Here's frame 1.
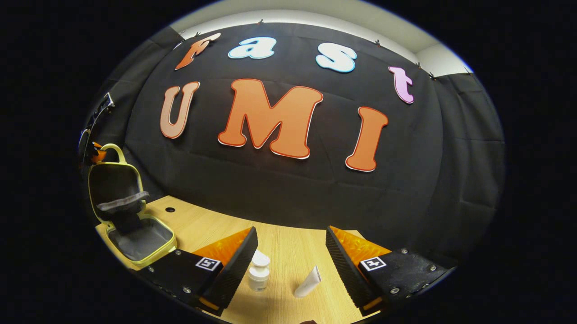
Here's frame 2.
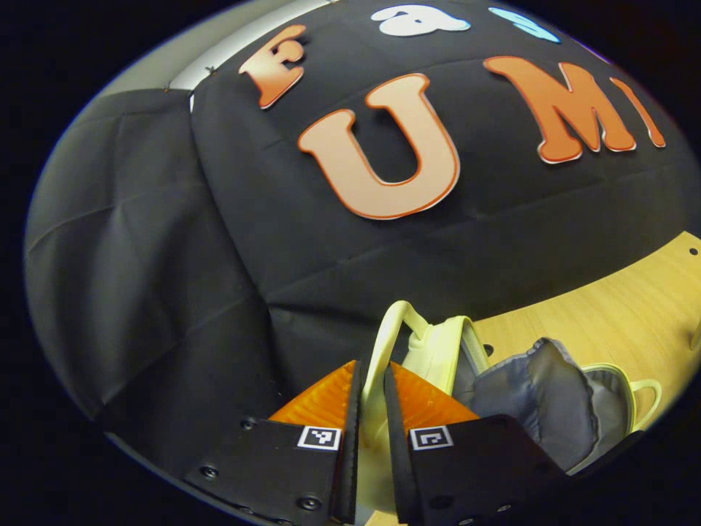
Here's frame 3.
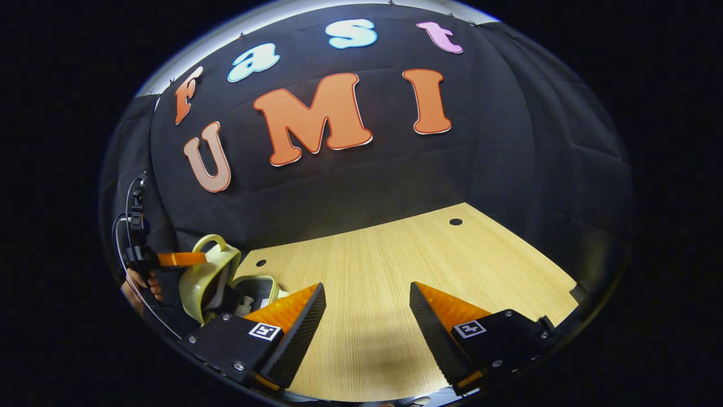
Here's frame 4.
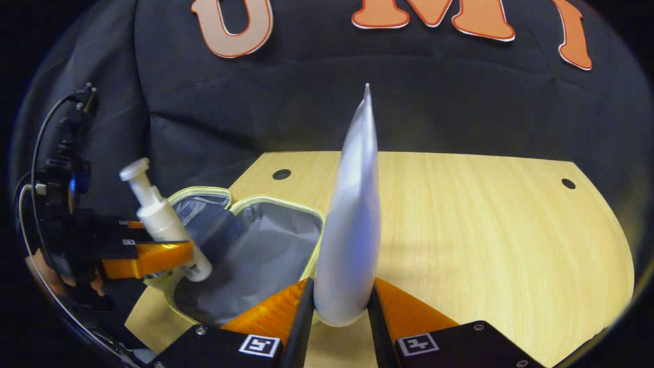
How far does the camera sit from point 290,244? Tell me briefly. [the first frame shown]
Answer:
Around 528 mm.
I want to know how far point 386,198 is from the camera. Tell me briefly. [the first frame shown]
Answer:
Somewhere near 615 mm.
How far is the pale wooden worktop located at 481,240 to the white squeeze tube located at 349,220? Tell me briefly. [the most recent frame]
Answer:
Roughly 387 mm.
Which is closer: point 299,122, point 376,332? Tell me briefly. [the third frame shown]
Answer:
Point 376,332 is closer.
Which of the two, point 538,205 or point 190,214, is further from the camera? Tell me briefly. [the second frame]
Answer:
Point 190,214 is the farther one.
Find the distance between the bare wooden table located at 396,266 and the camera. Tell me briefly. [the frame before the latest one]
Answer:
549 mm or so.
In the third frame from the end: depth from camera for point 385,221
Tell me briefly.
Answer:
Approximately 539 mm.
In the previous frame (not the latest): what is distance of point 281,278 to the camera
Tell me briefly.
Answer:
Estimated at 585 mm.
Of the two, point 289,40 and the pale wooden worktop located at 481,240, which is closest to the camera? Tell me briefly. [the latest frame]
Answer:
Going with the pale wooden worktop located at 481,240.
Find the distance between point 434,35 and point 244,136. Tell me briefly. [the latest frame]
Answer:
roughly 660 mm
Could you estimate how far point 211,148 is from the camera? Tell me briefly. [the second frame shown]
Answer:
Around 598 mm.
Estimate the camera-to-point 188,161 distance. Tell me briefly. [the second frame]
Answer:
575 mm from the camera.
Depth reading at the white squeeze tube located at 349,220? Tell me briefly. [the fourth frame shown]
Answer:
About 95 mm from the camera.
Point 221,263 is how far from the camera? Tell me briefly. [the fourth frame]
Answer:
Roughly 386 mm.
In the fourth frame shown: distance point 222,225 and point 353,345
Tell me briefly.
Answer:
Estimated: 345 mm.
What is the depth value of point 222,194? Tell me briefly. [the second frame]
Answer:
Somewhere near 646 mm.
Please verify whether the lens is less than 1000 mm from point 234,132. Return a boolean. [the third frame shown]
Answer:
True
